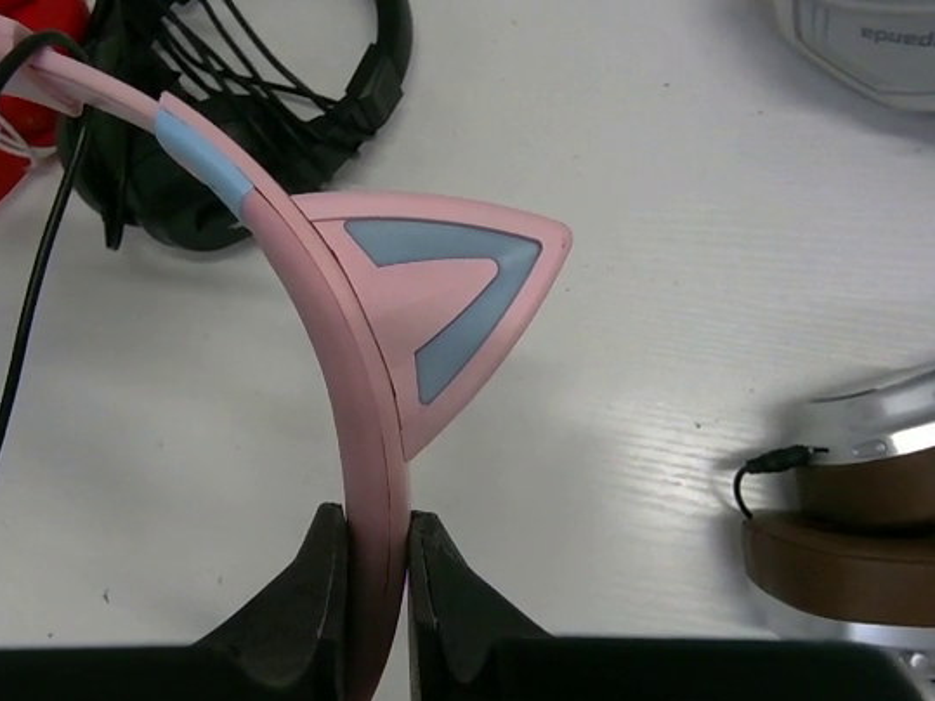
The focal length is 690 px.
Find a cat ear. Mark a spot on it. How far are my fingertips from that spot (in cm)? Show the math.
Where the fingertips would meet: pixel (379, 524), depth ≈ 14.9 cm
Cat ear: pixel (451, 276), depth ≈ 12.3 cm
Forward = object depth - fingertip depth = 12.3 - 14.9 = -2.6 cm
Right of the fingertips ≈ 1.3 cm
Down from the fingertips ≈ -4.8 cm
Total distance = √(forward² + right² + down²) = √((-2.6)² + 1.3² + (-4.8)²) = 5.6 cm
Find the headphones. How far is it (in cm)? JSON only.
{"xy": [130, 181], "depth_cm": 30.7}
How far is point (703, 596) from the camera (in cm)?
29.3
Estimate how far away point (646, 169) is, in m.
0.31
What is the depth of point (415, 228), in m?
0.12
